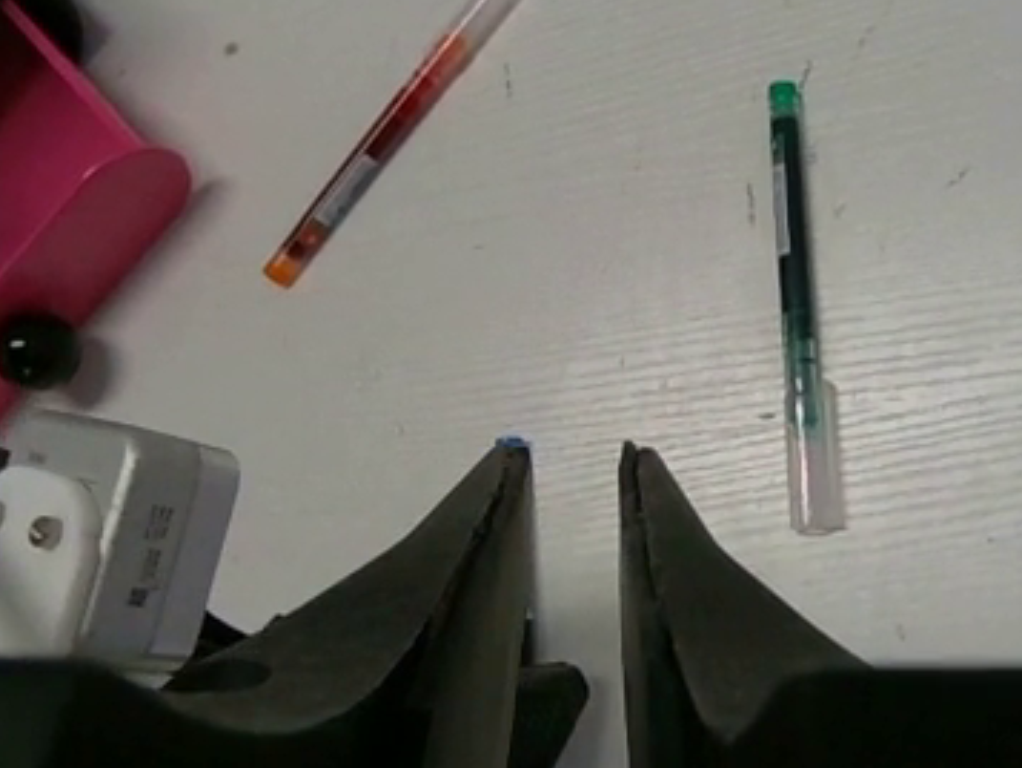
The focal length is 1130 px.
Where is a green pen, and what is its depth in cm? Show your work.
Location: (814, 477)
Edges: (784, 81), (818, 532)
Size in pixels = sqrt((818 - 784)^2 + (532 - 81)^2) = 452 px
Actual size ≈ 14.3 cm
Depth = focal length * actual size / size in pixels = 1130 * 14.3 / 452 = 35.8 cm
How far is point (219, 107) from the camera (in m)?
0.45
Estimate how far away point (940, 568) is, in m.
0.32
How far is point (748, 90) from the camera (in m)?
0.37
